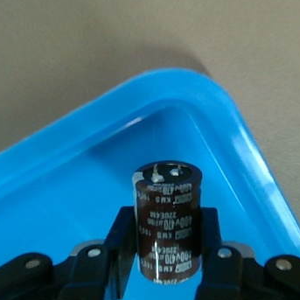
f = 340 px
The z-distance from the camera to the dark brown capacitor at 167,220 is 13.9 centimeters.
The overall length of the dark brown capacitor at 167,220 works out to 5.3 centimeters.
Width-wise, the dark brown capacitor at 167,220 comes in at 2.8 centimeters.
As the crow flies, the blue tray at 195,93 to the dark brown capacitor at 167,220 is 5.9 centimeters.
